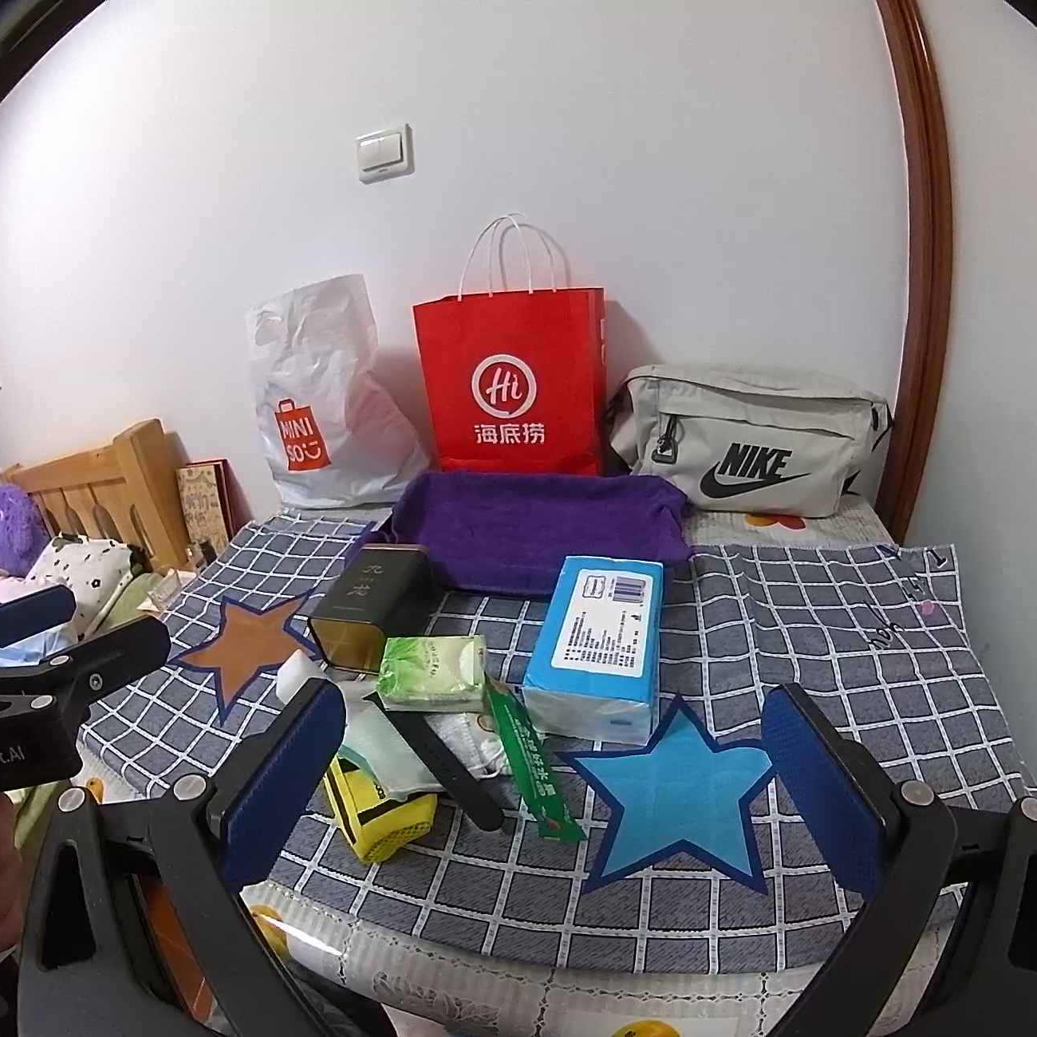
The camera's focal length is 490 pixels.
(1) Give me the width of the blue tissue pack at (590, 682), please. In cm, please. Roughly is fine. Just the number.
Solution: 9
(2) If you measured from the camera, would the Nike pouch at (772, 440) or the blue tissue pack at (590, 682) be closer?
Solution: blue tissue pack
